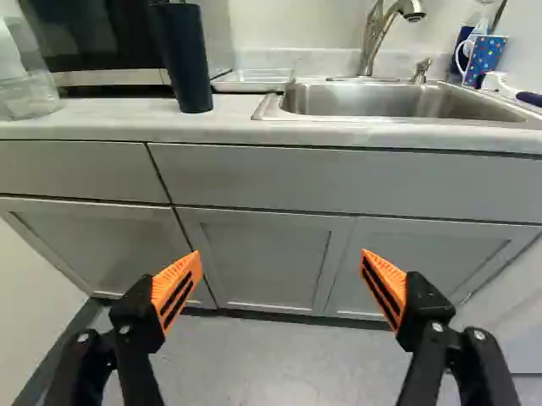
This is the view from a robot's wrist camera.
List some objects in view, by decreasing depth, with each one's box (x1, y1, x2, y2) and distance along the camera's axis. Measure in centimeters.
- stainless steel sink: [253, 80, 542, 129], 72.3 cm
- gray cabinet: [0, 197, 215, 308], 65.6 cm
- gray cabinet: [177, 207, 355, 315], 62.6 cm
- chrome faucet: [357, 0, 426, 76], 61.9 cm
- blue patterned mug: [455, 35, 508, 87], 59.1 cm
- white tray: [211, 69, 293, 93], 56.4 cm
- gray cabinet: [326, 217, 540, 319], 54.7 cm
- microwave: [19, 0, 235, 86], 46.0 cm
- black tumbler: [149, 3, 213, 113], 33.1 cm

